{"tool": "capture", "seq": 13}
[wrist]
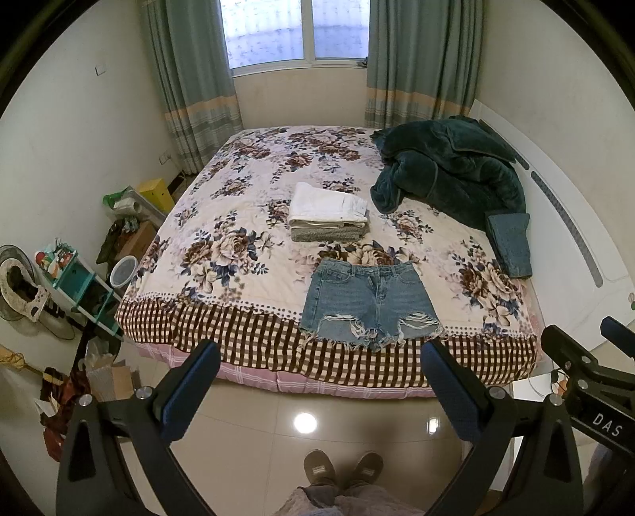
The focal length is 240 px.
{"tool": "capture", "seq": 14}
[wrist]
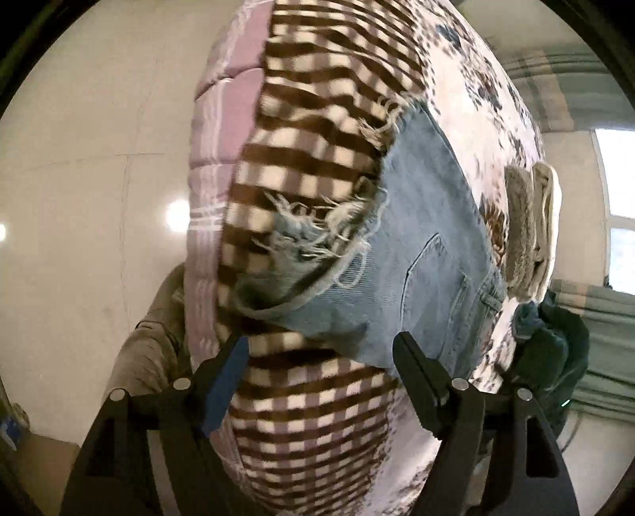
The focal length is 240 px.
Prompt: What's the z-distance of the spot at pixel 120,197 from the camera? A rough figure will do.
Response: The depth of the spot at pixel 120,197 is 46 centimeters.

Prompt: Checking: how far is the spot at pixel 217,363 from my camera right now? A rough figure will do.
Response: The distance between the lens and the spot at pixel 217,363 is 9 centimeters.

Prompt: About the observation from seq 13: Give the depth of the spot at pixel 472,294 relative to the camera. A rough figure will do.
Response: The spot at pixel 472,294 is at a depth of 81 centimeters.

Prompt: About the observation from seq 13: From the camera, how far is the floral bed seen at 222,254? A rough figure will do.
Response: Relative to the camera, the floral bed seen at 222,254 sits at a depth of 94 centimeters.

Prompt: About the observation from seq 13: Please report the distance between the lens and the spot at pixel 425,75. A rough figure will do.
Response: The spot at pixel 425,75 lies at roughly 127 centimeters from the camera.

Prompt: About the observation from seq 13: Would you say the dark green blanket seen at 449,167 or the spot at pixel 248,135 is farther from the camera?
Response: When the dark green blanket seen at 449,167 and the spot at pixel 248,135 are compared by camera distance, the farther is the spot at pixel 248,135.

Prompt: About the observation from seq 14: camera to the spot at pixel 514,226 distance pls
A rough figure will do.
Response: The depth of the spot at pixel 514,226 is 38 centimeters.

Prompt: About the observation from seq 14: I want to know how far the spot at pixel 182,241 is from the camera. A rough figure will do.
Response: The spot at pixel 182,241 appears at a camera distance of 57 centimeters.

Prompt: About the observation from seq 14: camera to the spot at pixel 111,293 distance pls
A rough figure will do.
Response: The estimated depth of the spot at pixel 111,293 from the camera is 48 centimeters.

